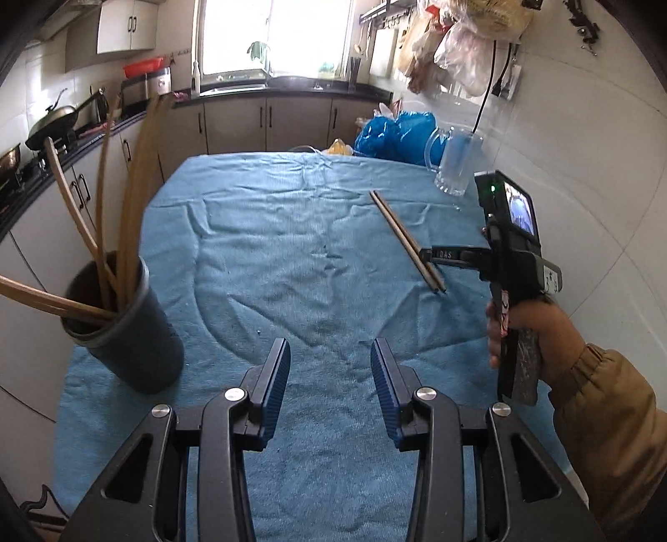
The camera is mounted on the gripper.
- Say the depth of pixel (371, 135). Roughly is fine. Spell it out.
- Seventy-nine centimetres.
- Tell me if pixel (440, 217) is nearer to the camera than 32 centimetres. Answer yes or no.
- No.
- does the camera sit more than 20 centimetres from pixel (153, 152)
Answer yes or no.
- No.
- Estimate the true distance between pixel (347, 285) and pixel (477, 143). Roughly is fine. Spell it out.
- Forty-five centimetres.
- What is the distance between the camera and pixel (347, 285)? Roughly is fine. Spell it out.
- Twenty-nine centimetres.
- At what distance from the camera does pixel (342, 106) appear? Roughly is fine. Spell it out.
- One hundred twenty-two centimetres.
